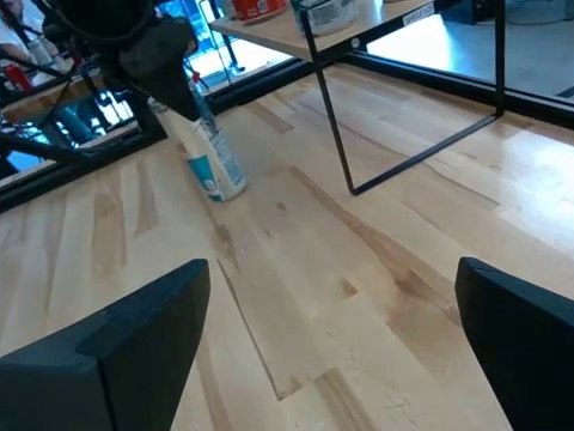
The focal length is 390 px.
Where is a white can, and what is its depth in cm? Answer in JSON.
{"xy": [197, 135], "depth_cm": 41.3}
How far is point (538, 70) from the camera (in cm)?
175.9
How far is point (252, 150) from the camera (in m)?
0.554
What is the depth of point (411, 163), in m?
0.412
